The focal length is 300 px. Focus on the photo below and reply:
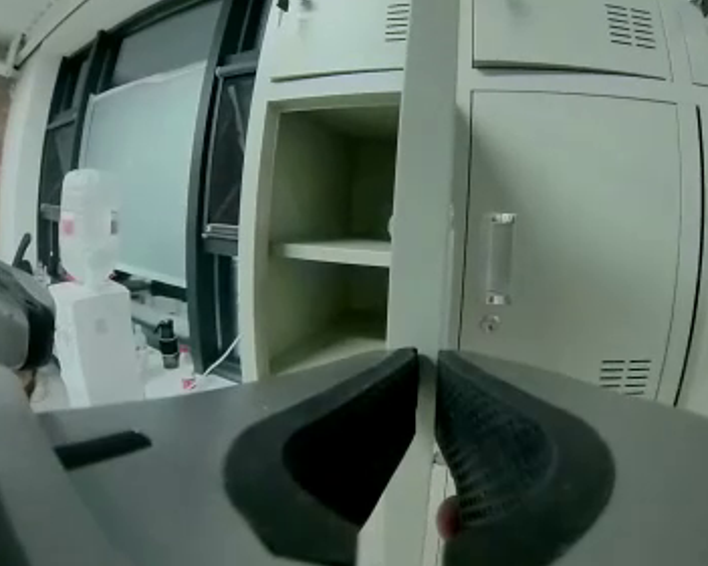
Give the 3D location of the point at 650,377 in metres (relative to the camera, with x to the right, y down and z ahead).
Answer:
(0.343, 0.142, 0.267)

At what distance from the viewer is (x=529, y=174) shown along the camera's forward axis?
0.28 metres

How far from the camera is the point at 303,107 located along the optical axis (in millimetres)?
398

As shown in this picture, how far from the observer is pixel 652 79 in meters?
0.19

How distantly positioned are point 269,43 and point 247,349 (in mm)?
464

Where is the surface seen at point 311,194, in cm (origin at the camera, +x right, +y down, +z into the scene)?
(-8.3, -16.3, 56.5)

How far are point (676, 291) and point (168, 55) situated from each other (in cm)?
258.6

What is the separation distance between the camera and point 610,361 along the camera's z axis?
285mm

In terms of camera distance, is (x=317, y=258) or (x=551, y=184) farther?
(x=317, y=258)

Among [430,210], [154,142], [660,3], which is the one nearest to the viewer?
[430,210]

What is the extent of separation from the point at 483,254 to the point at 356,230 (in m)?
0.50

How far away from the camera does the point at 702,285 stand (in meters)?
0.22

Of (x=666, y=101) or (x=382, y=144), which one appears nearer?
(x=666, y=101)

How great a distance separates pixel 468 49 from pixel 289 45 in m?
0.26

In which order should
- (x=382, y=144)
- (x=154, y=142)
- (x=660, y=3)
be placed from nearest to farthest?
1. (x=660, y=3)
2. (x=382, y=144)
3. (x=154, y=142)

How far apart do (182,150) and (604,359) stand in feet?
6.29

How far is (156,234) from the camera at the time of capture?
169.9cm

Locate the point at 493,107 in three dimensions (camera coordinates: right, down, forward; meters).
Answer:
(0.152, -0.195, 0.278)

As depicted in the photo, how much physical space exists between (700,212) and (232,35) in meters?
1.92

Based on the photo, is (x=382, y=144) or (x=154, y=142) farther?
(x=154, y=142)

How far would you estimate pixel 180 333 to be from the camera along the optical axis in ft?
5.71

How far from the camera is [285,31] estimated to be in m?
0.36

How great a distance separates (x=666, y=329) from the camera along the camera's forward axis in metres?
0.25
